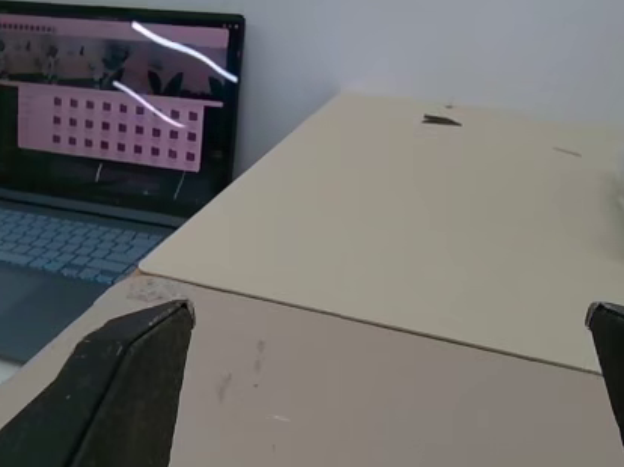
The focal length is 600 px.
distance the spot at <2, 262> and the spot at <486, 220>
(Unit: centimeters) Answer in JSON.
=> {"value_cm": 46.0}
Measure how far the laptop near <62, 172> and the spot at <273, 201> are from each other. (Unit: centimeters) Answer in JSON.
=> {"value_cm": 39.2}
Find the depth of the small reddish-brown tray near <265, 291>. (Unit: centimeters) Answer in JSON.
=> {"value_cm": null}
